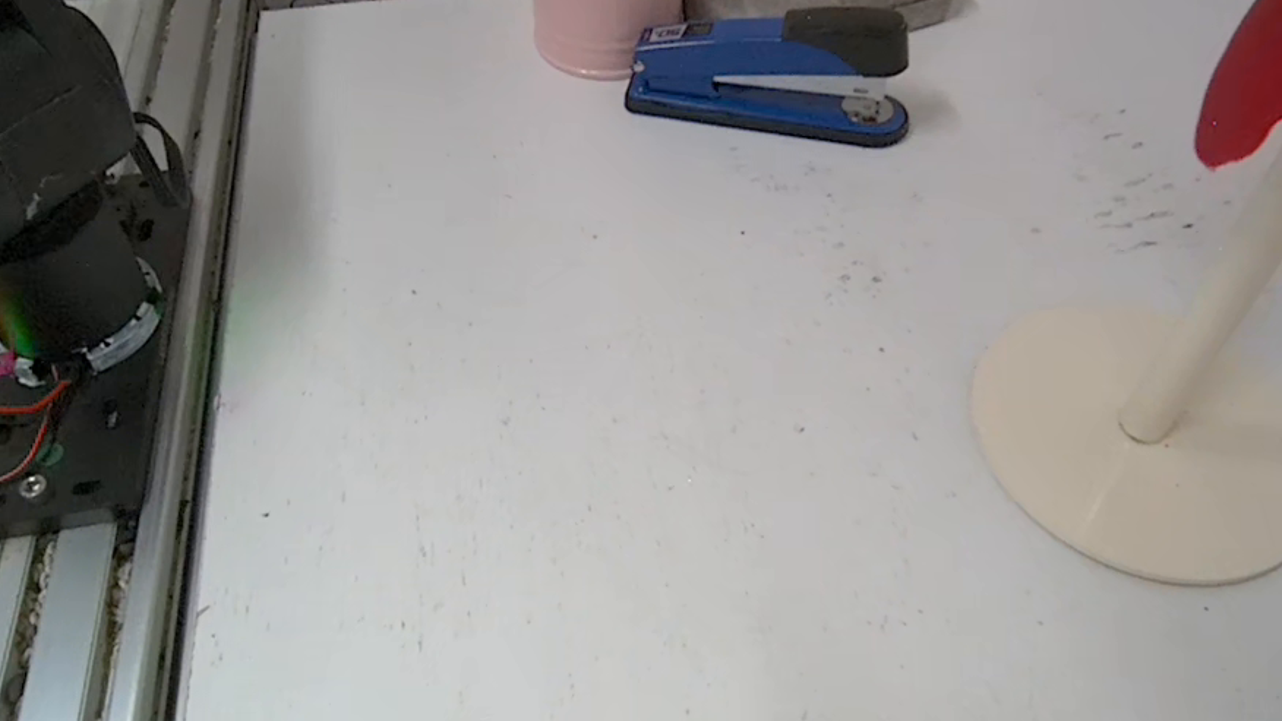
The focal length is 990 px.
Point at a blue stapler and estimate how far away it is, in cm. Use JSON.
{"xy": [783, 76], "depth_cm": 54.2}
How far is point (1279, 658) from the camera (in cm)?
35.5
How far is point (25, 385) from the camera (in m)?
0.408
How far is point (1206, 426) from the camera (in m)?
0.418
